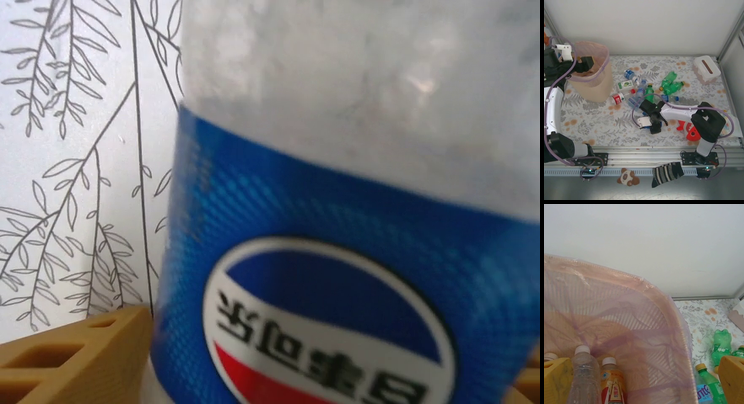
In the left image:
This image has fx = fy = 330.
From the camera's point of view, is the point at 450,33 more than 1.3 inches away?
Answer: Yes
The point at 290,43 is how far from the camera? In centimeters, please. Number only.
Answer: 7.1
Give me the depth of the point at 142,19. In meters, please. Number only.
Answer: 0.069
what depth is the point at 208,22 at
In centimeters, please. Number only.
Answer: 7.1
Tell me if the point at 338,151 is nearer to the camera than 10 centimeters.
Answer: Yes
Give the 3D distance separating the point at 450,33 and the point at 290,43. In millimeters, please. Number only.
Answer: 36
